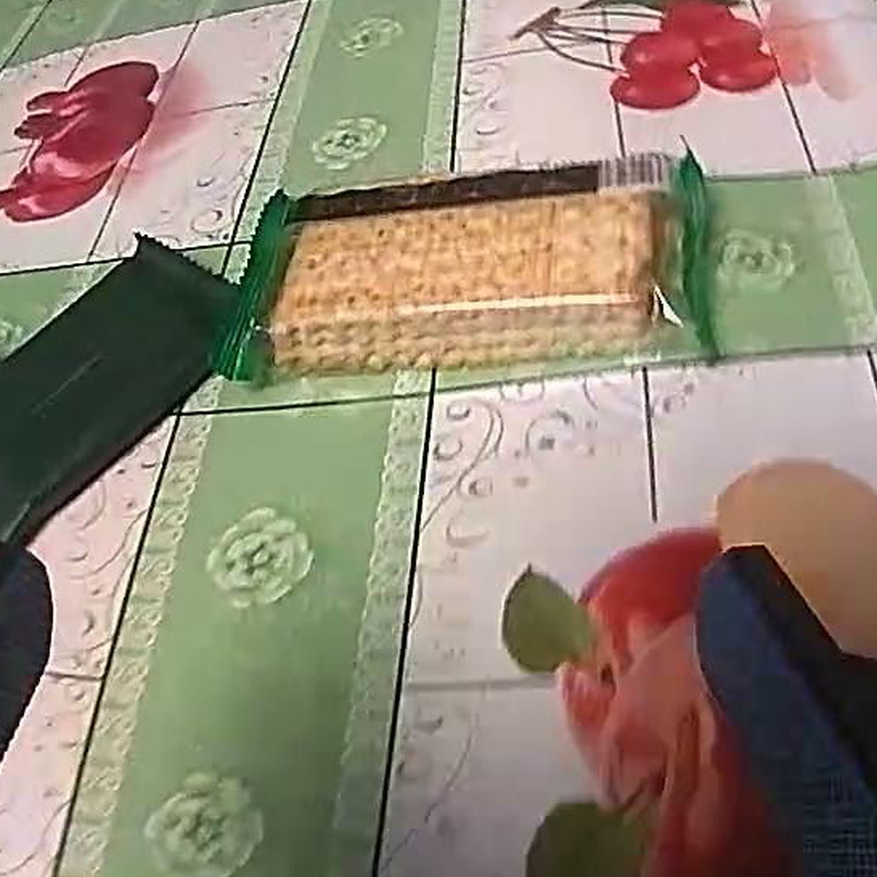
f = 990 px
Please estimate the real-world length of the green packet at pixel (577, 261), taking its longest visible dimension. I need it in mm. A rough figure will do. 106
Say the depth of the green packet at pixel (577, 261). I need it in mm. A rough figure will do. 202
